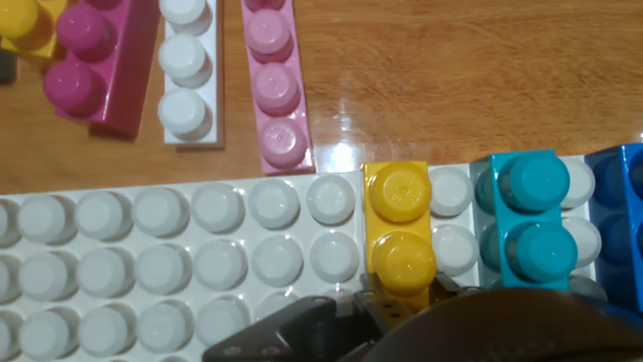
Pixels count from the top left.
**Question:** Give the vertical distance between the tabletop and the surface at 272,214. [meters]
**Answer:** It's 0.039 metres up.

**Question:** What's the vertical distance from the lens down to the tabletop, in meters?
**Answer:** The camera is at 0.283 metres.

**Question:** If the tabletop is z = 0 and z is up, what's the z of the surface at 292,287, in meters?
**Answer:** Its height is 0.029 metres.

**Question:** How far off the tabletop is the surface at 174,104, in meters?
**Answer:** Its height is 0.038 metres.

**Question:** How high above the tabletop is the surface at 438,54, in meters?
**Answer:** Its height is 0.000 metres.

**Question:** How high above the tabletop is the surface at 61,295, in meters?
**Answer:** It's 0.033 metres up.

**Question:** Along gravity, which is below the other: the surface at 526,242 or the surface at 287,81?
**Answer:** The surface at 287,81 is lower.

